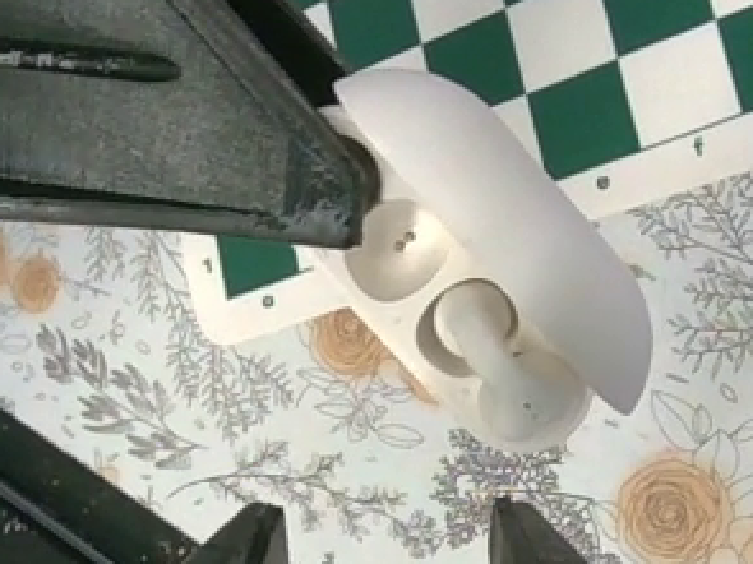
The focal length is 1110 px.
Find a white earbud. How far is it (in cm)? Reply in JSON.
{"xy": [534, 399], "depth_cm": 17.2}
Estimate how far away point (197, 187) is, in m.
0.169
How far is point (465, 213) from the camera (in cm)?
15.5
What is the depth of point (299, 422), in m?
0.461
